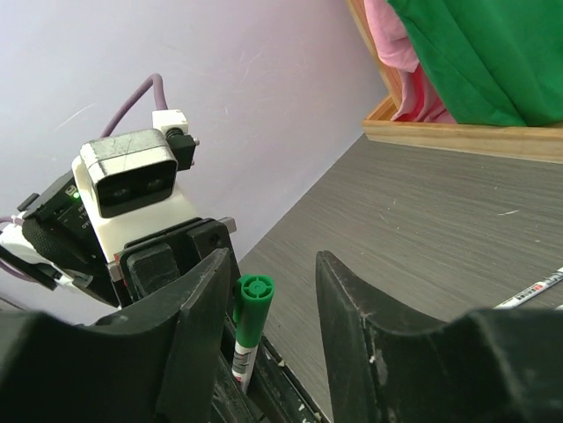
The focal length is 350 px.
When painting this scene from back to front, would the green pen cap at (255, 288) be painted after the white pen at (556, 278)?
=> yes
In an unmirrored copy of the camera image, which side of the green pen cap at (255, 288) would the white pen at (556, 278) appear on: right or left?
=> right
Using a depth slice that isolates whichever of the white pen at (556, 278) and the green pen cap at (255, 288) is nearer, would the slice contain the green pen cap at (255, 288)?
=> yes
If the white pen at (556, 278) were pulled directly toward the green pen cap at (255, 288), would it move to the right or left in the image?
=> left
